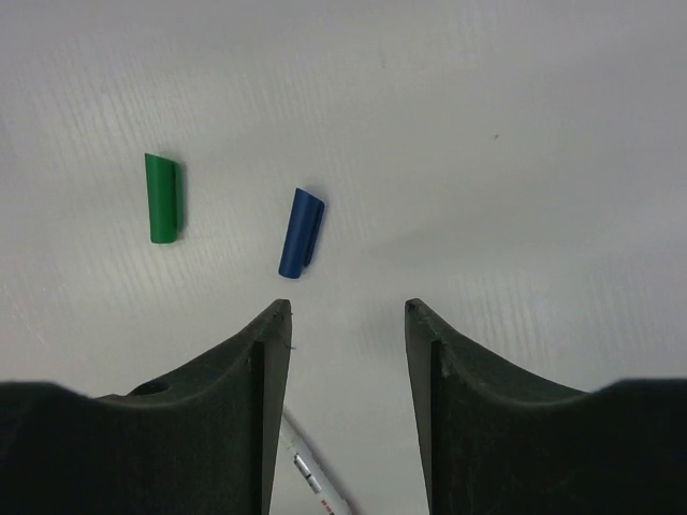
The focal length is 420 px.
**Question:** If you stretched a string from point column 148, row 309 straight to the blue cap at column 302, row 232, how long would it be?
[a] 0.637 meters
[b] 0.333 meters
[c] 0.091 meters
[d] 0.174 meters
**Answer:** c

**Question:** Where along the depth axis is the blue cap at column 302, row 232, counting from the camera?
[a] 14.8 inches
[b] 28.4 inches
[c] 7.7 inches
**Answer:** c

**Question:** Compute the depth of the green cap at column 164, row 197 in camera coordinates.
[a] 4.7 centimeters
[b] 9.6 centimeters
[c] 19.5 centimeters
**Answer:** c

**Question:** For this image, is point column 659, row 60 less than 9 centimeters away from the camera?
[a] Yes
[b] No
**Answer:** b

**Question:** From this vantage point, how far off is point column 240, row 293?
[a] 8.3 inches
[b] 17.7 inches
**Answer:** a

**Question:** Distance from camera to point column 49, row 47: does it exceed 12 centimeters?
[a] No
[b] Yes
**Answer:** b

